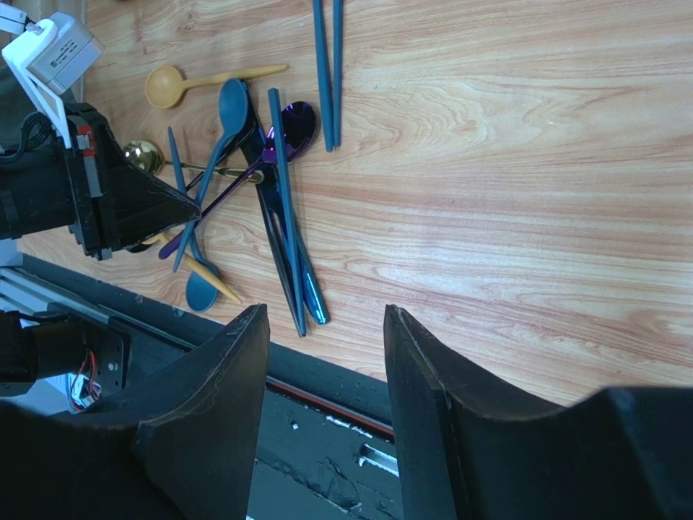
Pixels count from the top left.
What distance is the point at (430, 303) from the camera at?
[A] 11.8in [B] 23.1in
Answer: A
What distance is the point at (411, 37) from the camera at?
[A] 22.8in [B] 3.2in [C] 6.1in [D] 11.8in
Answer: D
What distance is the point at (592, 81) from the camera at?
[A] 9.6in [B] 17.7in
Answer: A
What distance is the point at (398, 288) from the camera at?
[A] 26.1in [B] 55.2in [C] 116.9in [D] 12.3in
Answer: D
What distance is the point at (221, 66) from the camera at?
[A] 11.3in [B] 22.7in [C] 16.0in
Answer: C
What distance is the point at (415, 188) from the camera at?
[A] 23.5in [B] 6.0in [C] 11.9in
Answer: C
How far is the point at (430, 303) located from the point at (592, 81)?
[A] 3.5in [B] 10.0in [C] 16.9in [D] 5.9in
Answer: D
